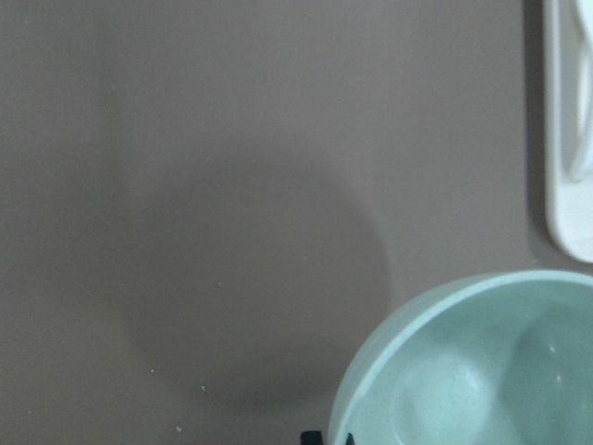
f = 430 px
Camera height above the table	21.2cm.
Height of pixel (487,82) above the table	0.0cm.
